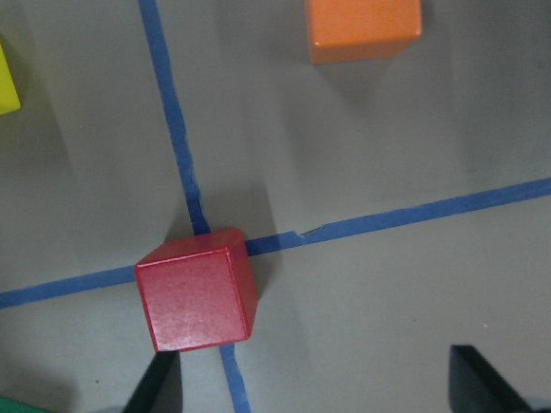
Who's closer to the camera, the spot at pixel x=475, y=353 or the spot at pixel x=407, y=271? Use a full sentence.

Comparing how far the spot at pixel x=475, y=353 and the spot at pixel x=407, y=271 are from the camera, the nearer is the spot at pixel x=475, y=353.

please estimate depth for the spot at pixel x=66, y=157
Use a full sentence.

The spot at pixel x=66, y=157 appears at a camera distance of 10.3 inches.

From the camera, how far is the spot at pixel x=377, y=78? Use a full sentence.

In camera coordinates, the spot at pixel x=377, y=78 has a depth of 9.7 inches.

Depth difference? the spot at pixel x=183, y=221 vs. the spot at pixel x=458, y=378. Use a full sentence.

The additional distance from the camera to the spot at pixel x=183, y=221, beyond the spot at pixel x=458, y=378, is 5.0 inches.

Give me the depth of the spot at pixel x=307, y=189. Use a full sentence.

Along the camera's viewing axis, the spot at pixel x=307, y=189 is 10.2 inches out.

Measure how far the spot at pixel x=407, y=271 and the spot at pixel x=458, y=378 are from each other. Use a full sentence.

The direct distance between the spot at pixel x=407, y=271 and the spot at pixel x=458, y=378 works out to 5.0 inches.

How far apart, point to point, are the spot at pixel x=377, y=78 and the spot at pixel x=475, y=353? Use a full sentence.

The actual distance between the spot at pixel x=377, y=78 and the spot at pixel x=475, y=353 is close to 6.4 inches.

